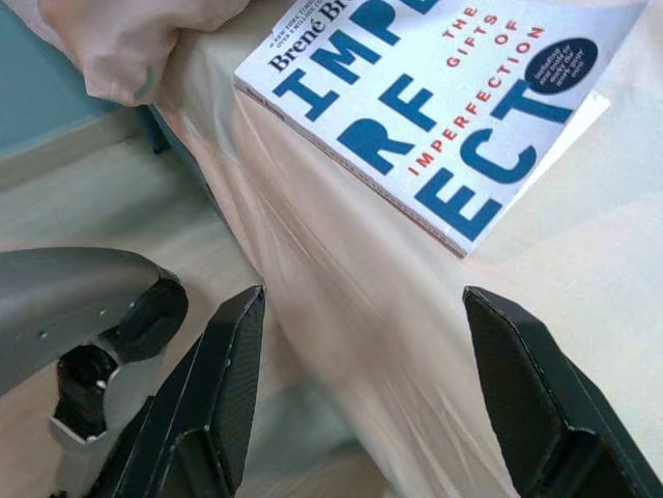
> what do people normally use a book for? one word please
reading
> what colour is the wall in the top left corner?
the wall is blue.
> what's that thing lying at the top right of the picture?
it's a paperback book lying on the bed.
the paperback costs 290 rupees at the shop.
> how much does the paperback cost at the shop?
290 rupees
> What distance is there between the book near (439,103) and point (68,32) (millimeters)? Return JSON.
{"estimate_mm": 235}
